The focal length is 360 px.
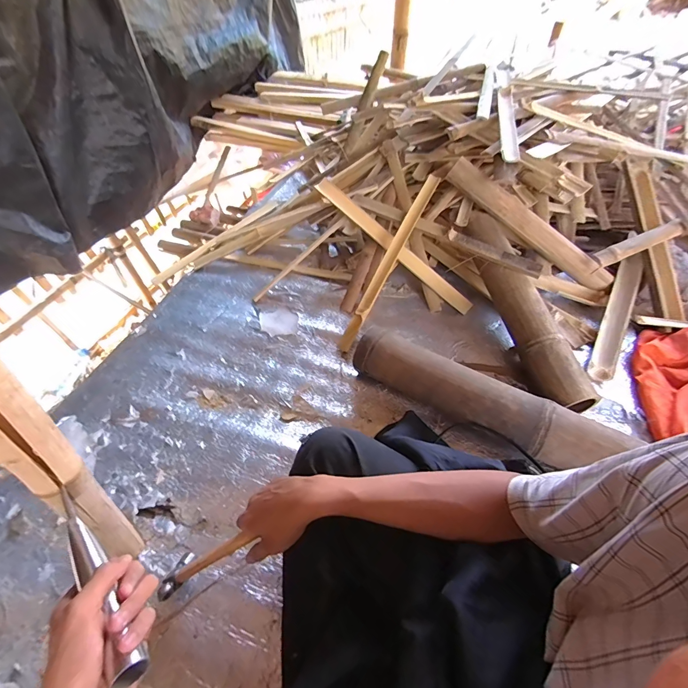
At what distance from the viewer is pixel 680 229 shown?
0.881 meters

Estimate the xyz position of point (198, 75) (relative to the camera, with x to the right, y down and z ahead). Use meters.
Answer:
(-0.568, -1.043, 1.417)

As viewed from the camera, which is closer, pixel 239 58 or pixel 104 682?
pixel 104 682

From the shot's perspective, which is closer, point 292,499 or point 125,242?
point 292,499

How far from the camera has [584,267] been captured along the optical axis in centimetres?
90.5

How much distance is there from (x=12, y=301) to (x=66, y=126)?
59.6 centimetres

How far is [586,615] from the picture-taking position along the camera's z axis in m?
0.313

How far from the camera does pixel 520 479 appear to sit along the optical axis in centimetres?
43.4

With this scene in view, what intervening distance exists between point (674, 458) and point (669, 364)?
27.65 inches

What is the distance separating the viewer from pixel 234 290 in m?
1.008

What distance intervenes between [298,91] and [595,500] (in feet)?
6.255

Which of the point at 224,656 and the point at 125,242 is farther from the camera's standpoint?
the point at 125,242

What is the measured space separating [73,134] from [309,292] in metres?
0.838

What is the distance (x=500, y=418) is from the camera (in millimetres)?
650

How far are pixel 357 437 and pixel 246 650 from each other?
33.1 cm

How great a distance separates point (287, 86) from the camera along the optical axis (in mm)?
1684

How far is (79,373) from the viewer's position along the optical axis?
1448 millimetres

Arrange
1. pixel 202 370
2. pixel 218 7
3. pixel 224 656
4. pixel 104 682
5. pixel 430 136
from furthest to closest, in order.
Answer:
pixel 218 7, pixel 430 136, pixel 202 370, pixel 224 656, pixel 104 682

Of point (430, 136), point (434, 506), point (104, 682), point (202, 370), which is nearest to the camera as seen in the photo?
point (104, 682)

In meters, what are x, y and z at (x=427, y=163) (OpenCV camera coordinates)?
(0.227, -0.488, 0.983)

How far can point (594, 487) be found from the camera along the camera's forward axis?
0.313m

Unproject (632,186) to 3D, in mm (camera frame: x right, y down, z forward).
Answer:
(765, -417, 967)

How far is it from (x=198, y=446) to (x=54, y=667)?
42.8cm
